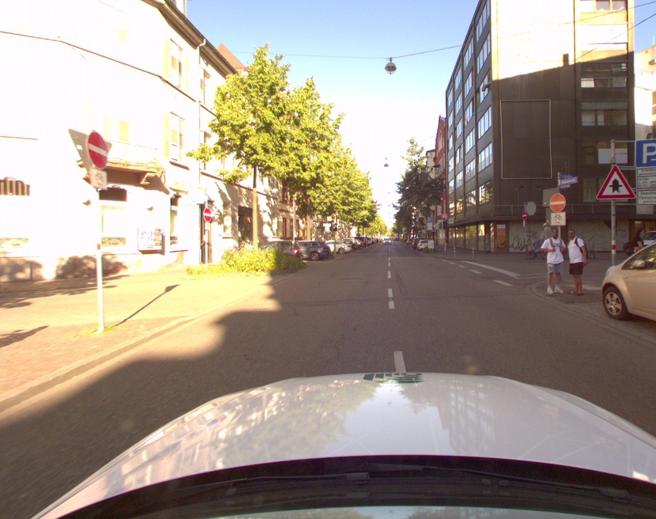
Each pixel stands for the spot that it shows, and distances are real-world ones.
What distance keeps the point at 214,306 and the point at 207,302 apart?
54cm

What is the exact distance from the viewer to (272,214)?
35316mm

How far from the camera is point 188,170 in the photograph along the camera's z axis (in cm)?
2160

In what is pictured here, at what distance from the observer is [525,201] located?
2663 cm

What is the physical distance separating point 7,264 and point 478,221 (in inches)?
1166

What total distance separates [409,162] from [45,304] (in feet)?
117

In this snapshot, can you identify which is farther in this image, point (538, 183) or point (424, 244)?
point (424, 244)

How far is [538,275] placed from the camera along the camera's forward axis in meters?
12.9

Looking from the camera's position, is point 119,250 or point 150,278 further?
point 119,250

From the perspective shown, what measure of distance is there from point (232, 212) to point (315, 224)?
1072 inches

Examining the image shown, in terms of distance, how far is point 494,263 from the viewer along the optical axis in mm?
19276

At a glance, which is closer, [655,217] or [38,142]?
[38,142]

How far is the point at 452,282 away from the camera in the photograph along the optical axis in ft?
38.3

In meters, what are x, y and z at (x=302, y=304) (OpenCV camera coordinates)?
(-0.52, 1.01, 8.73)

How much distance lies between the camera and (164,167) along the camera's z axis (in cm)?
1946

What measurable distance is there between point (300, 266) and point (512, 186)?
19.0 metres

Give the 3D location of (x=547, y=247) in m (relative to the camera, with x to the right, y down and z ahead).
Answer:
(5.94, -0.29, 8.87)

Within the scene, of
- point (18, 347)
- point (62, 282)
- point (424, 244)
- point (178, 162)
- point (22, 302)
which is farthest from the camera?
point (424, 244)

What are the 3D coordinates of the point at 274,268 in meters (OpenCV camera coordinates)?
(-2.22, 0.35, 16.86)

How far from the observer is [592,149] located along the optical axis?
2843 cm

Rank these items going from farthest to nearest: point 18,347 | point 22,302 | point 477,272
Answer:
point 477,272 > point 22,302 > point 18,347

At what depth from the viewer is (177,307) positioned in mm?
9053

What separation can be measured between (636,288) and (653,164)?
131 inches
